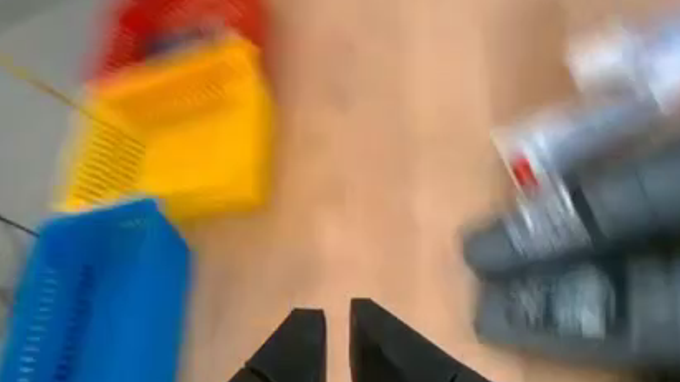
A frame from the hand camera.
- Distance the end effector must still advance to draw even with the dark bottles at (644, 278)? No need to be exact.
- 114 mm
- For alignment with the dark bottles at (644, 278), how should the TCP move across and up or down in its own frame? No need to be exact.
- 147 mm right, then 46 mm down
